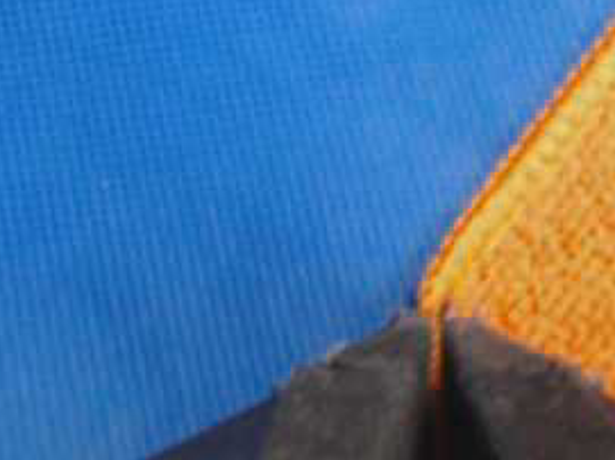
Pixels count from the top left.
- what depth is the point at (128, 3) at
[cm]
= 16.0
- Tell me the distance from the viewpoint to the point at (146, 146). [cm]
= 15.4
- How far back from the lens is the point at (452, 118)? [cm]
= 15.3
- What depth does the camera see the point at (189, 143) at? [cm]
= 15.4
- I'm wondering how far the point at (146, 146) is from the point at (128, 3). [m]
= 0.017
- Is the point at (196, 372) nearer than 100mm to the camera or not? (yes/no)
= No.
